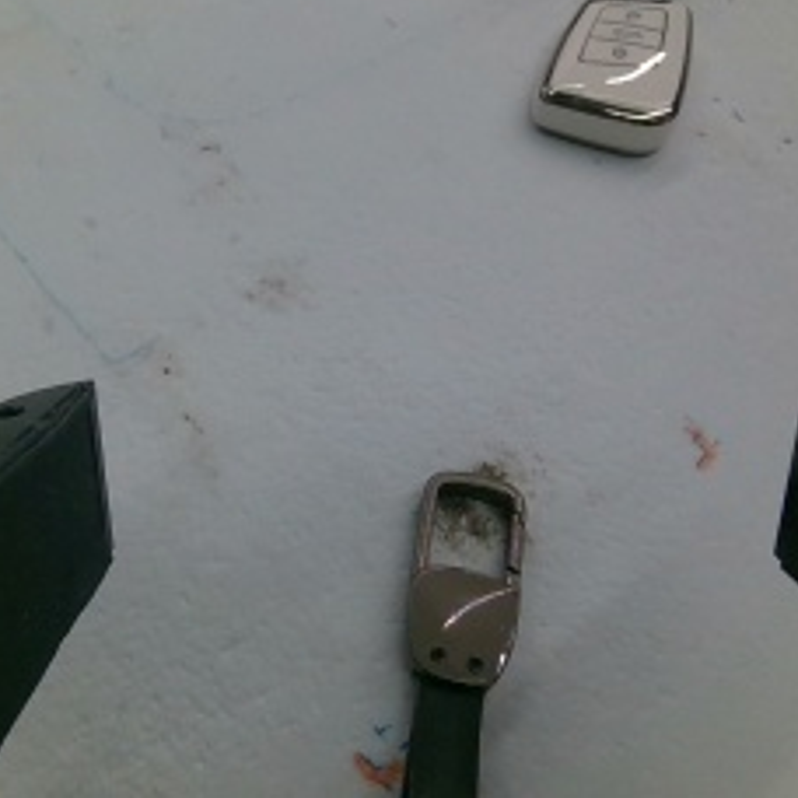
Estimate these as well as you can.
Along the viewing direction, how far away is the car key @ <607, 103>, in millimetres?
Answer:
I'd estimate 214 millimetres.
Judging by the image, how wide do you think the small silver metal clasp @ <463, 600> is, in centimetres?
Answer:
Around 2.0 centimetres, I'd say.
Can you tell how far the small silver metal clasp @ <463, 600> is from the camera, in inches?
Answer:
About 5.5 inches.
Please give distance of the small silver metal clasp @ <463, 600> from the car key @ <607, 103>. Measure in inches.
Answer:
Best guess: 5.8 inches.
